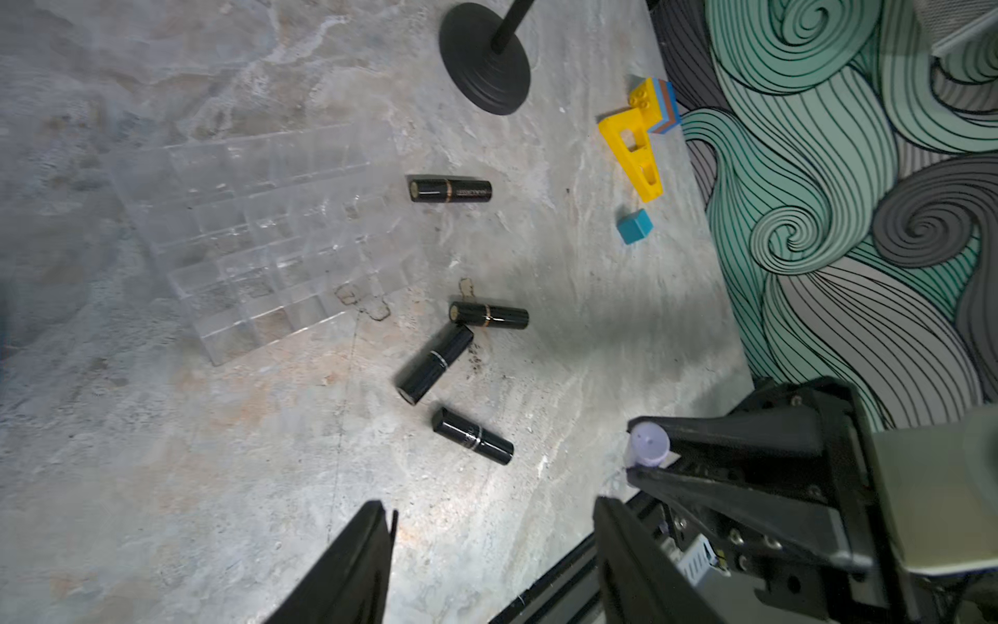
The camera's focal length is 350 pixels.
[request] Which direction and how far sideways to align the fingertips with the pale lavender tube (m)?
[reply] 0.084 to the right
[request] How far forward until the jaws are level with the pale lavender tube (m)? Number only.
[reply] 0.078
